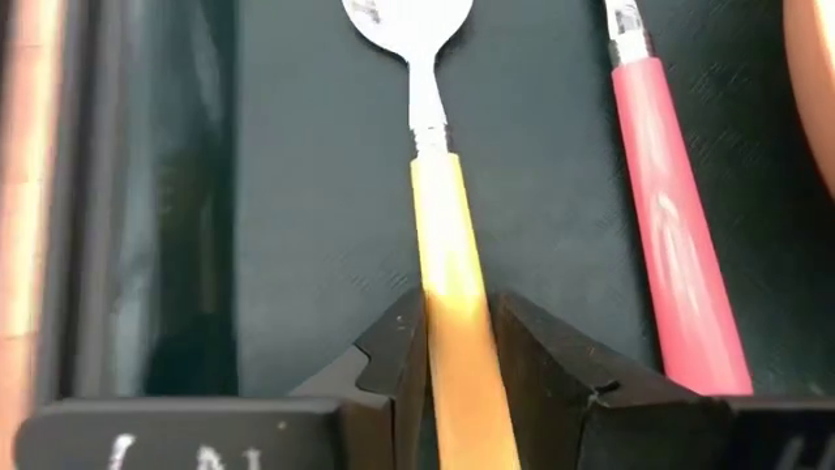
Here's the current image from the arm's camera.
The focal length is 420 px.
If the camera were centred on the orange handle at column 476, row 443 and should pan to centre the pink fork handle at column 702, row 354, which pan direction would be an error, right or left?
left
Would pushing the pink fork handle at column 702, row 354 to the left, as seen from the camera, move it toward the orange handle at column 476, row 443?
yes
